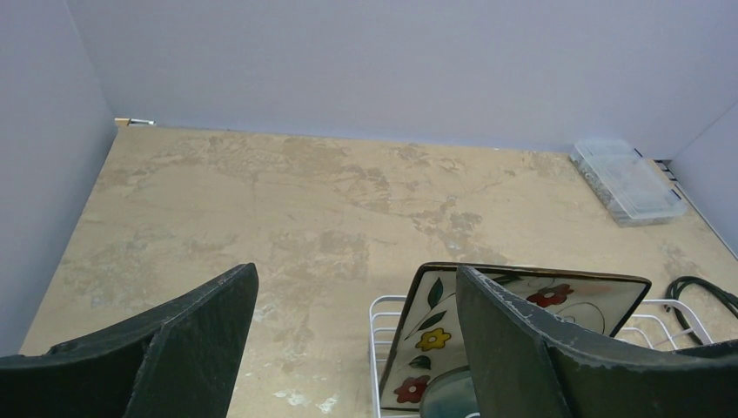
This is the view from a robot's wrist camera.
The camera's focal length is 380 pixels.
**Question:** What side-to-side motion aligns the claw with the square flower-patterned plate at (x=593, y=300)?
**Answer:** 0.206 m right

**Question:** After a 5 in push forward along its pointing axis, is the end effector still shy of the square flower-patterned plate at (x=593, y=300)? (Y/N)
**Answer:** N

